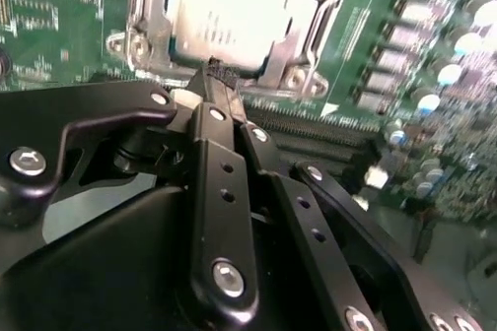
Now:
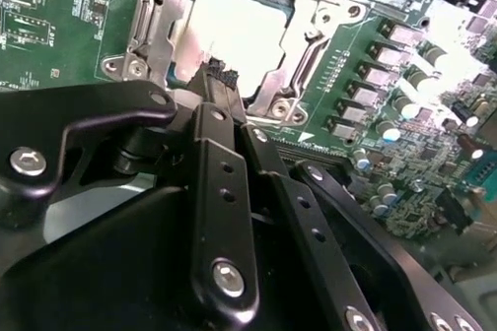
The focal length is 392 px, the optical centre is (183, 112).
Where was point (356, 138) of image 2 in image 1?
[388, 109]
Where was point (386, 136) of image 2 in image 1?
[422, 105]
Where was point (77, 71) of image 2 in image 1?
[85, 52]
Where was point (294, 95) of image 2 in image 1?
[308, 64]
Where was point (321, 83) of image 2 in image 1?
[341, 47]
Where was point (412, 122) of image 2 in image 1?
[457, 88]
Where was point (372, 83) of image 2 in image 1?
[399, 44]
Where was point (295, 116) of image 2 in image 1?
[314, 86]
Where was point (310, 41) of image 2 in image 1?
[319, 2]
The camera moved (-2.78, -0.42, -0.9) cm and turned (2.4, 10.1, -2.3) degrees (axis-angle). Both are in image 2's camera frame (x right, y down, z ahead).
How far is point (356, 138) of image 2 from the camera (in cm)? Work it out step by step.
Match in image 1: (388, 109)
Lens distortion: small
Corrected for the turn = (388, 109) rotated by (-2.4, -10.1, 2.3) degrees = (306, 131)
Disparity in x = 306 - 356 = -50 px
Pixels from centre = 306 - 183 = 123 px
Depth = (focal length * move right - pixels from centre * move ahead) / disparity = (392 * (-2.78) - 123 * (-0.9)) / (-50) = (-1089.76 - (-110.7)) / (-50) = -979.06 / (-50) = 19.6 cm
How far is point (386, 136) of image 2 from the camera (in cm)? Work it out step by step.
Match in image 1: (422, 105)
Lens distortion: small
Corrected for the turn = (422, 105) rotated by (-2.4, -10.1, 2.3) degrees = (335, 129)
Disparity in x = 335 - 386 = -51 px
Pixels from centre = 335 - 183 = 152 px
Depth = (focal length * move right - pixels from centre * move ahead) / disparity = (392 * (-2.78) - 152 * (-0.9)) / (-51) = (-1089.76 - (-136.8)) / (-51) = -952.96 / (-51) = 18.7 cm
